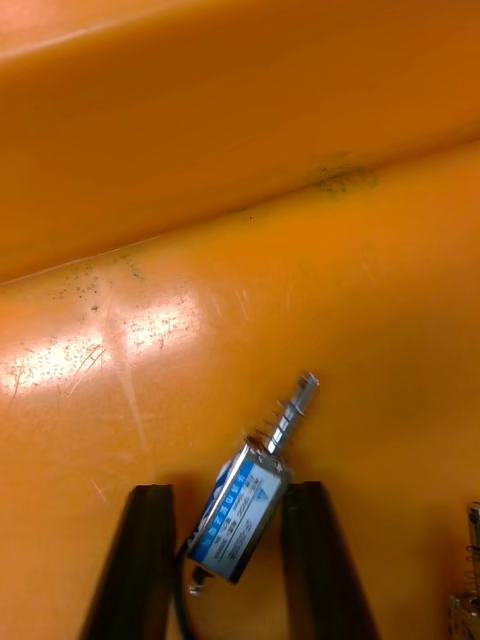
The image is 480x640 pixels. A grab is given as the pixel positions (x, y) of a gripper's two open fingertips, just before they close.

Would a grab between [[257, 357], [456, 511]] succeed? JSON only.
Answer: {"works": false, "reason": "misses"}

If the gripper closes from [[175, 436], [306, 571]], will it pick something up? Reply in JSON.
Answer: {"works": true}

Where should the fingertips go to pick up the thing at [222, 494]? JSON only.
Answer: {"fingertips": [[182, 453], [303, 546]]}

